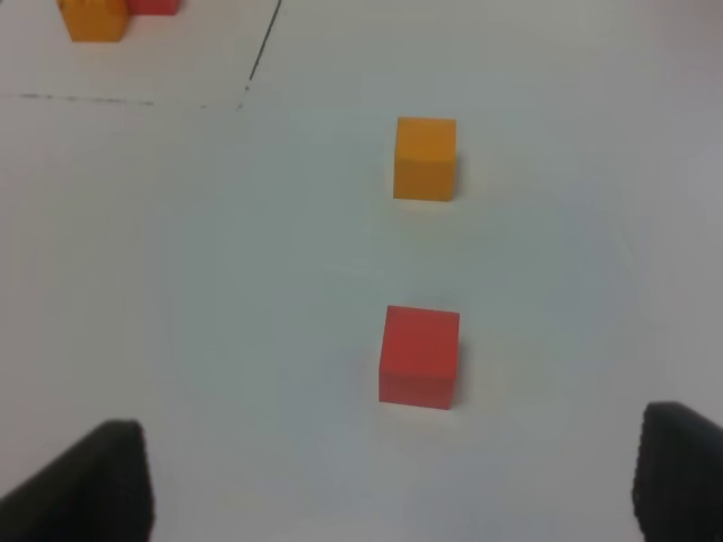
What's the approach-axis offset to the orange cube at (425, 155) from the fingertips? 30.8 cm
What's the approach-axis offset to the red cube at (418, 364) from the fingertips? 19.0 cm
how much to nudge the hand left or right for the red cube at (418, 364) 2.5 cm right
